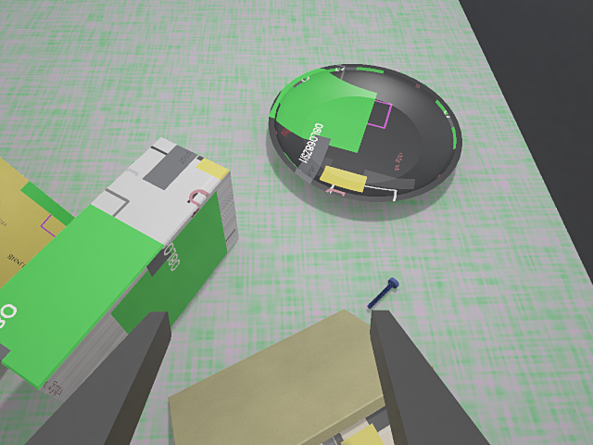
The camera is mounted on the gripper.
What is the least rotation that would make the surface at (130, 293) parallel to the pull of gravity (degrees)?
1
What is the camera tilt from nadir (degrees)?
34
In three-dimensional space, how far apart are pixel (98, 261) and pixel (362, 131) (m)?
0.229
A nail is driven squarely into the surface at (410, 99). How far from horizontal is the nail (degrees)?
63
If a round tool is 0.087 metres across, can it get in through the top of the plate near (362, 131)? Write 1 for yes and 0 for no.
1
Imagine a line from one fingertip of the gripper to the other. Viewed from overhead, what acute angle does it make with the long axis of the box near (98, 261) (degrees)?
61
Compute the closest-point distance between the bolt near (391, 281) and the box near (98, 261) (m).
0.096
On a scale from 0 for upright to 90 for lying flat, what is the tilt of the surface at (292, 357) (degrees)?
43
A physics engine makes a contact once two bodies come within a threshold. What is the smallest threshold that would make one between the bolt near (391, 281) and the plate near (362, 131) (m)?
0.052
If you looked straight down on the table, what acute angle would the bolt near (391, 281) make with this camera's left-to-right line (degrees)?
44
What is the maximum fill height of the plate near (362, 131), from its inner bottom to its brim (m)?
0.013
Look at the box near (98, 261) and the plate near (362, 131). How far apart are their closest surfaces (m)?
0.058
